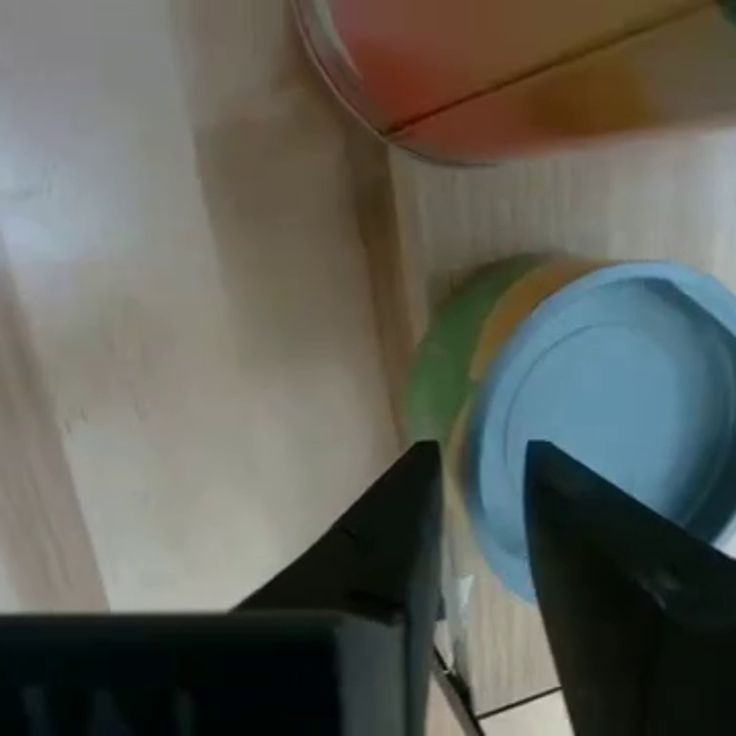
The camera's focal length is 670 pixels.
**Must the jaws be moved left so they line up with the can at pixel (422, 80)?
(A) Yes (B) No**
A

